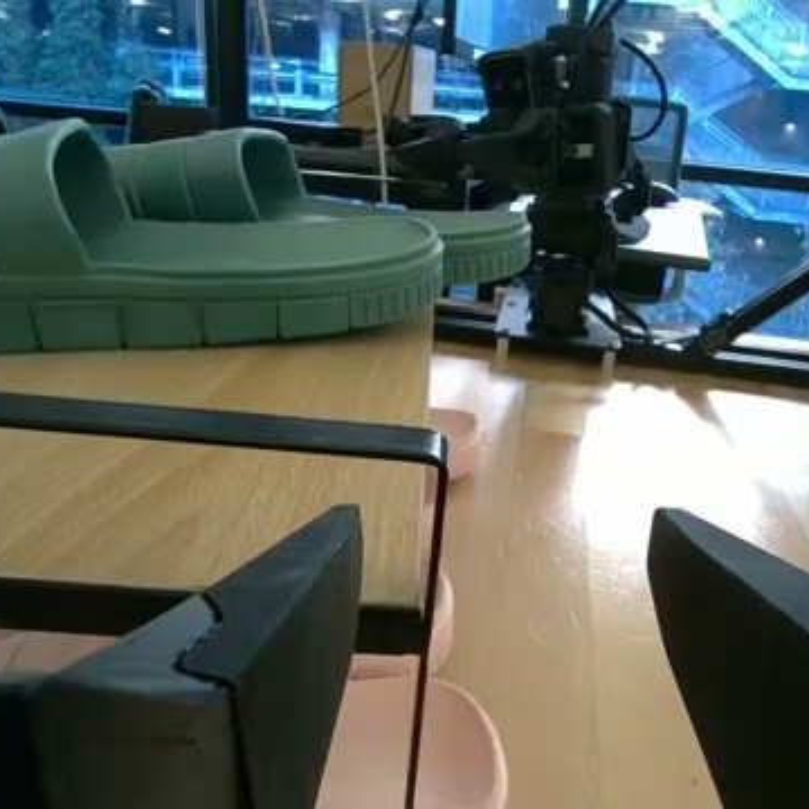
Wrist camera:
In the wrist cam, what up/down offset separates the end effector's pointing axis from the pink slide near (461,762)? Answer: down 6.8 inches
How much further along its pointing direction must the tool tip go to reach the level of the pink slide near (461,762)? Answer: 4.9 inches
